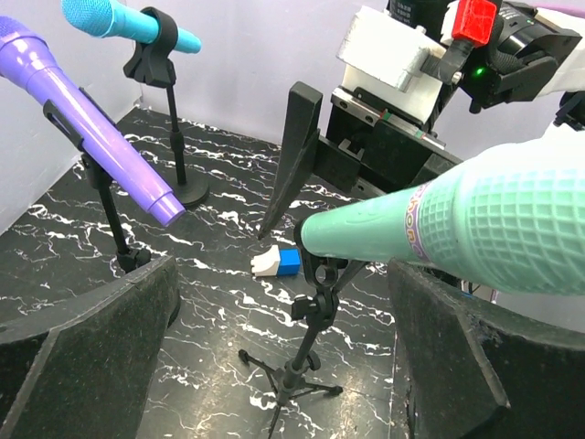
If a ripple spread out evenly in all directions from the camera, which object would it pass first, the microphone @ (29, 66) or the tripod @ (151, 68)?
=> the microphone
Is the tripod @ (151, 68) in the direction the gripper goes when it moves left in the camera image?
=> yes
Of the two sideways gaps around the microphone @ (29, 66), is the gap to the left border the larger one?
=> no
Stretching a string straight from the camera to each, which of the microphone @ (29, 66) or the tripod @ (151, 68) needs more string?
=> the tripod
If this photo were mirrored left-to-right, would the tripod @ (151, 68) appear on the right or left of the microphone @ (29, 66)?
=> left
